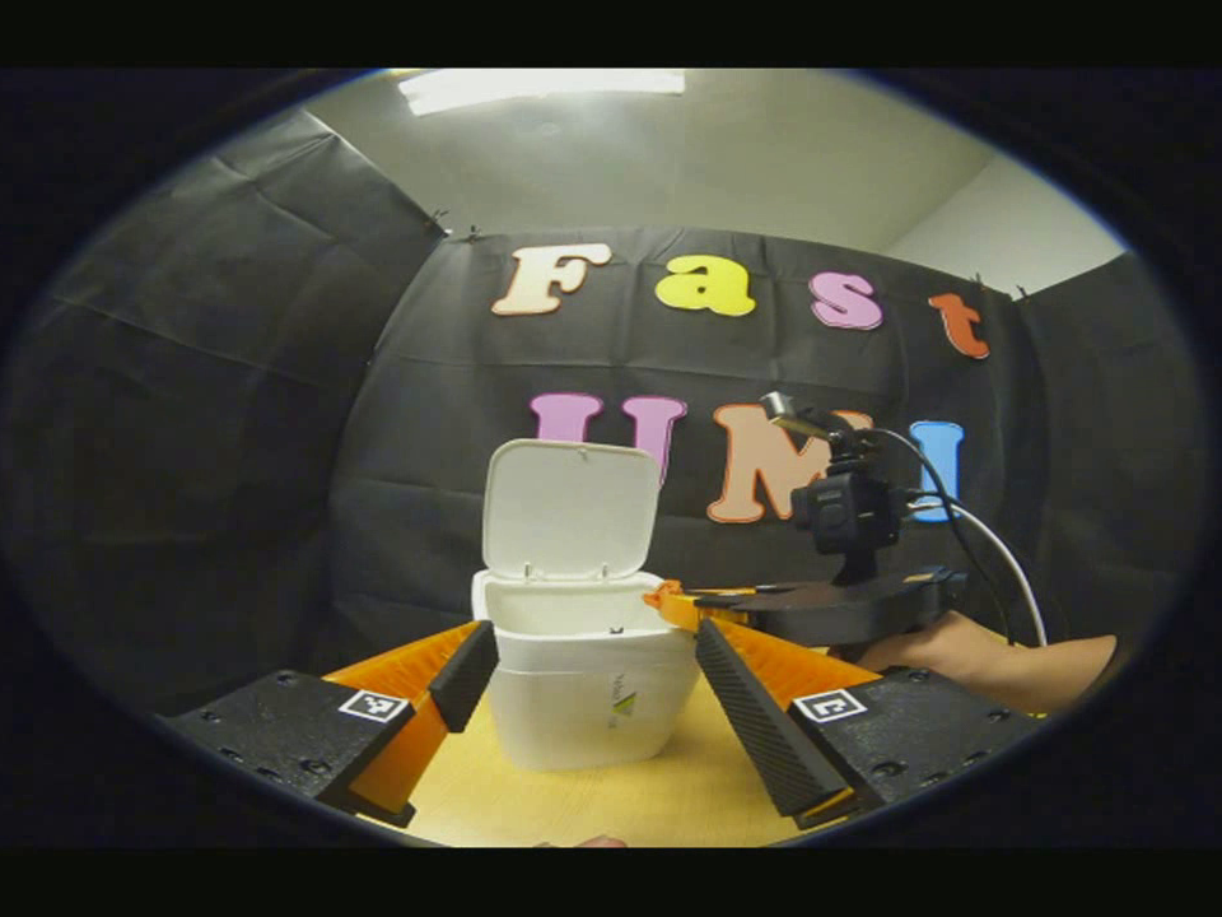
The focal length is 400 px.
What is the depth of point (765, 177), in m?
1.636
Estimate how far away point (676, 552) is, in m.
0.800
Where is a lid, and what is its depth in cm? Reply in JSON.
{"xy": [572, 492], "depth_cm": 43.4}
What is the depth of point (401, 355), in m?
0.891
